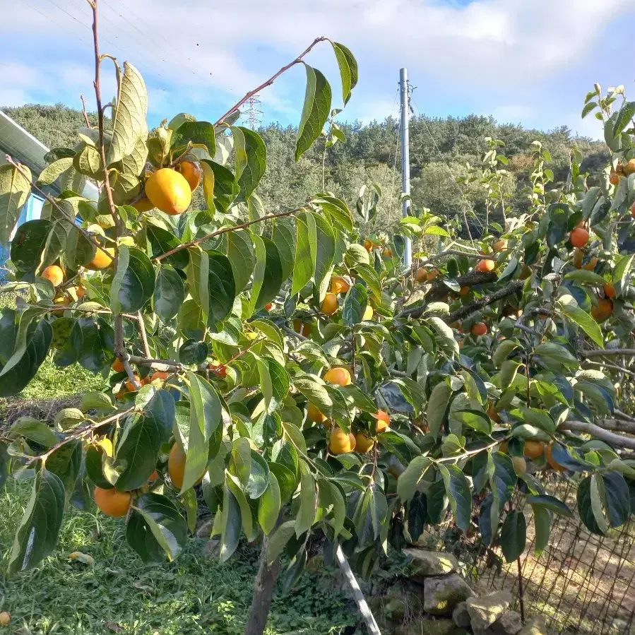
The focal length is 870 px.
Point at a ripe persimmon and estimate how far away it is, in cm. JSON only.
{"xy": [169, 191], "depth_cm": 123.9}
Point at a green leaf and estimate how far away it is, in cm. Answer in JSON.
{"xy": [200, 427], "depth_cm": 117.9}
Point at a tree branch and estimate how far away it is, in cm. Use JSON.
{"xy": [225, 231], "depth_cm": 127.0}
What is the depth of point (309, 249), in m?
1.314
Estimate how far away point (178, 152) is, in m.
1.274
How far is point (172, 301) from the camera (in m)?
1.255
